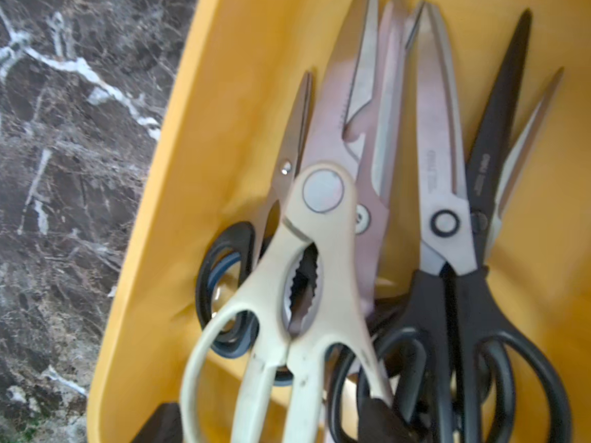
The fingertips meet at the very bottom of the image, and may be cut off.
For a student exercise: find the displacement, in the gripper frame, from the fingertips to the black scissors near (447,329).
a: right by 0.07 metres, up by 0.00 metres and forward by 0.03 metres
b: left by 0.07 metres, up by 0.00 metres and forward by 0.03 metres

a: right by 0.07 metres, up by 0.00 metres and forward by 0.03 metres

